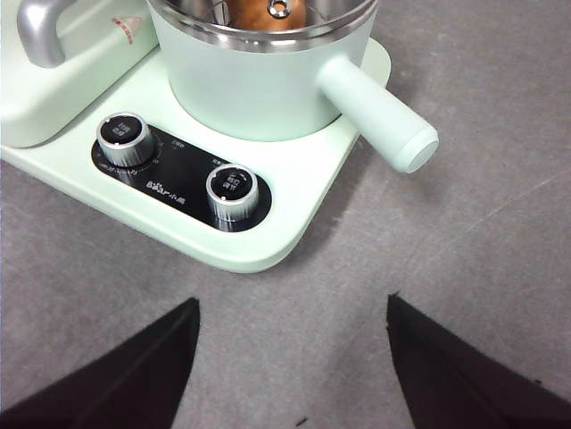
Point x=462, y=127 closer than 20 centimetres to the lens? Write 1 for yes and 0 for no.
0

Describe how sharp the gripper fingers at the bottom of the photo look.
The dark gripper fingers look blurry and out of focus.

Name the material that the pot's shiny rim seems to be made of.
Shiny metal, likely steel

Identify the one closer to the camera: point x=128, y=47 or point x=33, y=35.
Point x=33, y=35

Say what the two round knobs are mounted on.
The knobs are mounted on a black panel on the pale green appliance base.

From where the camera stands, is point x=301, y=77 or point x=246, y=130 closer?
Point x=301, y=77

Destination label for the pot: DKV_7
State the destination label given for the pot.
The destination label for the pot is DKV_7.

